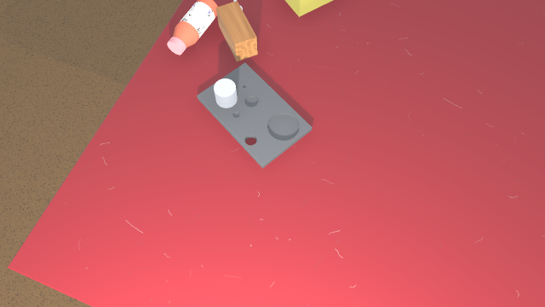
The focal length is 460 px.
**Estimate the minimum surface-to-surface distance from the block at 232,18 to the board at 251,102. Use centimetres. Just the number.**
1.4

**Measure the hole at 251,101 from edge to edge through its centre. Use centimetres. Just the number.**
2.3

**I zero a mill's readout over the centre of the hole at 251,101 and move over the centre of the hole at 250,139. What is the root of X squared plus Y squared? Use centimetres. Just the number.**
7.2

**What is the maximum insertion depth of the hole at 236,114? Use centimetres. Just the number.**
0.3

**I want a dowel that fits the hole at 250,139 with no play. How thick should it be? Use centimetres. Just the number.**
1.9

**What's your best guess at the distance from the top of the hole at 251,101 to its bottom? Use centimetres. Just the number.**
0.5

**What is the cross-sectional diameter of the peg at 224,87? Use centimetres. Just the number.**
3.5

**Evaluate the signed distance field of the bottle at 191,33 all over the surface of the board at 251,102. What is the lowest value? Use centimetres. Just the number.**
8.2

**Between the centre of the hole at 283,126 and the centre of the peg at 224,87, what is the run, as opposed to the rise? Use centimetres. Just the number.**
10.7

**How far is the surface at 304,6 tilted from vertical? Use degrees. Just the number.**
0

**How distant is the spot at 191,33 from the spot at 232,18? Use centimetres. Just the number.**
7.5

